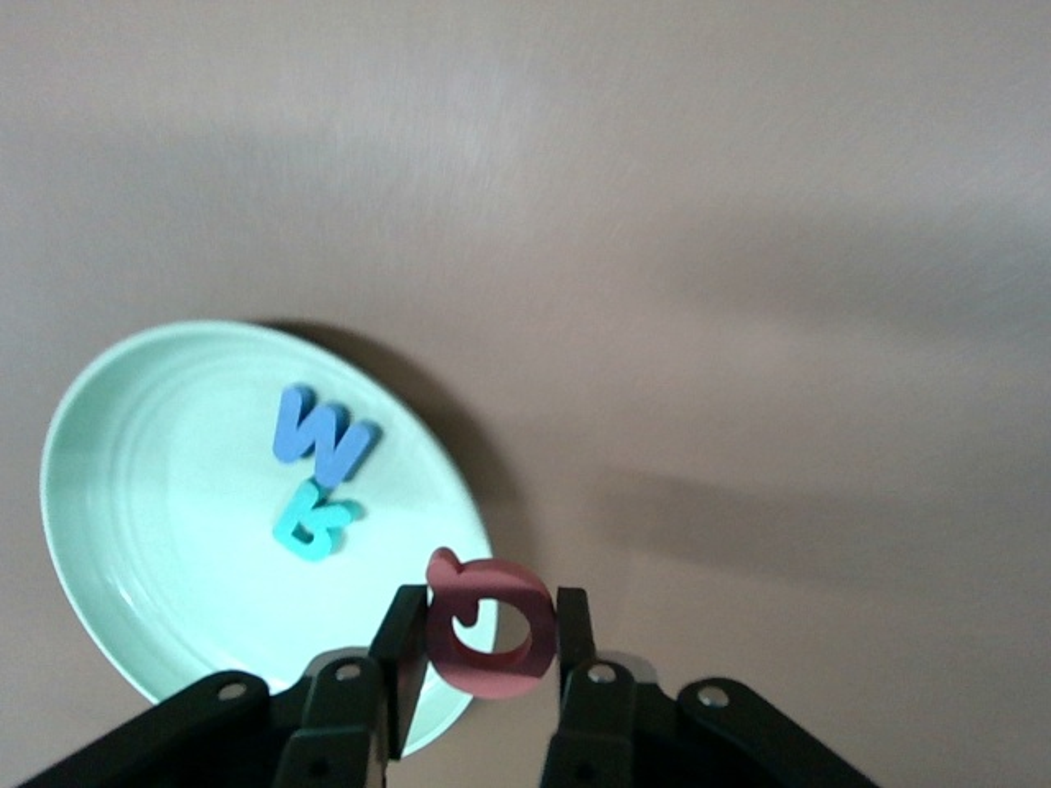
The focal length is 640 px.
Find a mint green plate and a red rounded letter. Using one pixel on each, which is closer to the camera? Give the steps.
Mint green plate: pixel (132, 542), depth ≈ 28.3 cm
Red rounded letter: pixel (485, 673), depth ≈ 15.2 cm
Compare the depths: 15.2 < 28.3
Answer: red rounded letter
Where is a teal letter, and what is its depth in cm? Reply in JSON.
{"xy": [312, 529], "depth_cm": 25.9}
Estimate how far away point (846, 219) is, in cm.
19.7
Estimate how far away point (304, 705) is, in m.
0.113
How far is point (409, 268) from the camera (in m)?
0.230
